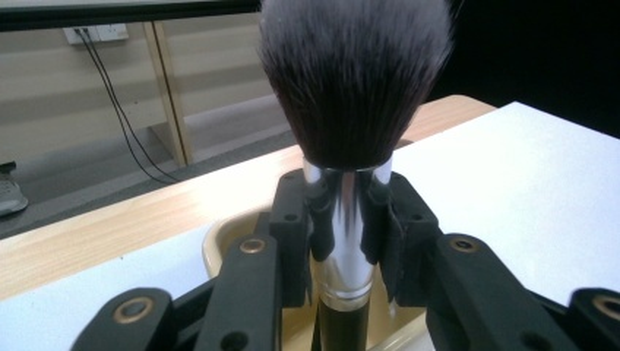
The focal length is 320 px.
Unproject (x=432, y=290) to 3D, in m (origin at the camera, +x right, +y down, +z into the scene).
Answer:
(0.028, 0.027, 0.074)

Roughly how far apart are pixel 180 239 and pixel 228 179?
11.2 cm

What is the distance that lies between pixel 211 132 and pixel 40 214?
31.45 inches

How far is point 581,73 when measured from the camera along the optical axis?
2.714ft

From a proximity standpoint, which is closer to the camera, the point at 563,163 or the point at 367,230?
the point at 367,230

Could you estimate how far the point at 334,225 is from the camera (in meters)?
0.08

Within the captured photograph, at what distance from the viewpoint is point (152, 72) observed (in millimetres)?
1185

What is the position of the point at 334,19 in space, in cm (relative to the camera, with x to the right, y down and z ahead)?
(0.5, -3.0, 6.1)

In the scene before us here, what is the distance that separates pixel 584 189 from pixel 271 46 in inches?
16.31

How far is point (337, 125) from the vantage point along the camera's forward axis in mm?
72

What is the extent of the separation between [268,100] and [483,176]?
1785mm

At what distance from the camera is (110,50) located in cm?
106.2

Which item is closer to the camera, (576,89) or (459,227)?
(459,227)

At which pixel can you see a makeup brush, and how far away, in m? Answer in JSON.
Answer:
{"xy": [350, 138], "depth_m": 0.074}

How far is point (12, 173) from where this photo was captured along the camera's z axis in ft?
4.49

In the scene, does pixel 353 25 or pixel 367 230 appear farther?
pixel 367 230

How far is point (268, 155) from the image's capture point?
40.9 cm

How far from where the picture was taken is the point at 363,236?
0.09 meters
